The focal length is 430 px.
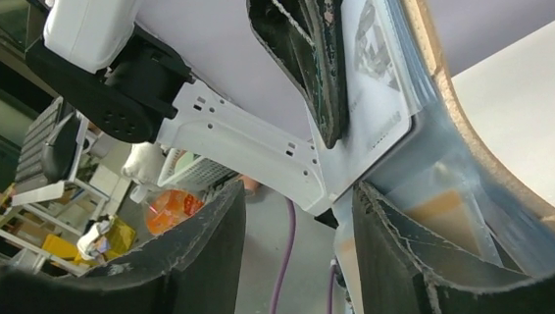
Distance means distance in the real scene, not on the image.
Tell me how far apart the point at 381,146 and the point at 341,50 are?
0.128 ft

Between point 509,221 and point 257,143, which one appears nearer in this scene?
point 509,221

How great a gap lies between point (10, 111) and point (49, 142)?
15.410 feet

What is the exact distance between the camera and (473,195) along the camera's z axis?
101 millimetres

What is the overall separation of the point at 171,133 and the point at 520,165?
396 millimetres

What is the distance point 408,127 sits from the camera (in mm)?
107

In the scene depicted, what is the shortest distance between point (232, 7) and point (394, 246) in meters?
0.649

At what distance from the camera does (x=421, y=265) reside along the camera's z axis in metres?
0.075

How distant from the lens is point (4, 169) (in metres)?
4.583

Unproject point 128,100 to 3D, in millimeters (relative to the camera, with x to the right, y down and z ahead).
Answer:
(-135, -52, 393)

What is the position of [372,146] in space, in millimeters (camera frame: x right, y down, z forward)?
(29, -3, 127)

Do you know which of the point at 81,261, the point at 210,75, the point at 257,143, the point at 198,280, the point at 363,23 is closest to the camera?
the point at 198,280

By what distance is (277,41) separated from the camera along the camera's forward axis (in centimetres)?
18.2

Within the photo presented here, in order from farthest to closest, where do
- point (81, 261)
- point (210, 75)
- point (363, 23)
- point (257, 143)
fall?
point (81, 261)
point (210, 75)
point (257, 143)
point (363, 23)

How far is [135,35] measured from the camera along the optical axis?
419 millimetres

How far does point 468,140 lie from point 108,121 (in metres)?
0.373

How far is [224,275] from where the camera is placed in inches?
3.72

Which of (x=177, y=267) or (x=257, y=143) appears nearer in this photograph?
(x=177, y=267)

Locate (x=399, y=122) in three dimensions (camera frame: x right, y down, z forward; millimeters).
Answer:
(33, -9, 111)

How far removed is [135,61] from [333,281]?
1.268ft

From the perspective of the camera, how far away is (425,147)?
0.109 m

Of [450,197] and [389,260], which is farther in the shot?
[450,197]

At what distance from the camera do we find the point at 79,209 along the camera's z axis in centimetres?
423.4
